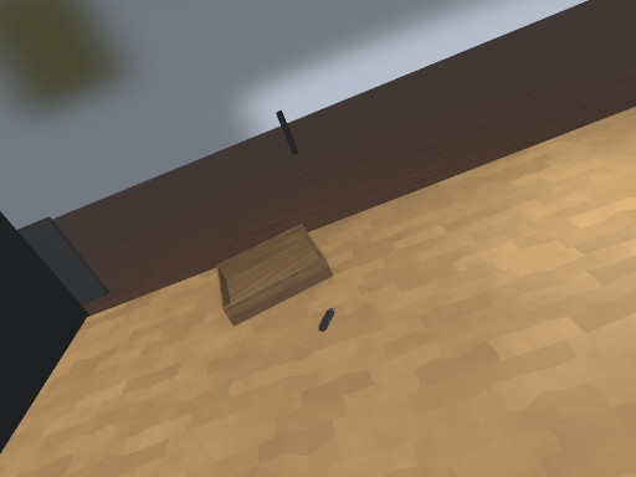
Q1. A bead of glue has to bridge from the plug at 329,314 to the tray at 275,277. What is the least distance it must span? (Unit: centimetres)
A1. 8

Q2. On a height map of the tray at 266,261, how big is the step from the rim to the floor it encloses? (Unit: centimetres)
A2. 4

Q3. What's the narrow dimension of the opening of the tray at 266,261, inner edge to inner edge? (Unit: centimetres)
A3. 16

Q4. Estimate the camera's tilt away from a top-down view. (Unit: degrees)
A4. 62

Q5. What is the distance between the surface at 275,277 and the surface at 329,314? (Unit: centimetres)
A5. 19

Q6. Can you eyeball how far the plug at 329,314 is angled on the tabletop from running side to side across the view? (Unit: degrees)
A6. 66

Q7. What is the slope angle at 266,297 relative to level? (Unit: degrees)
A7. 90

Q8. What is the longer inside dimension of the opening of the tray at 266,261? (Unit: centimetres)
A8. 19

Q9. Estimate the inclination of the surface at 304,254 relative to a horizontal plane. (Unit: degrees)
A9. 1

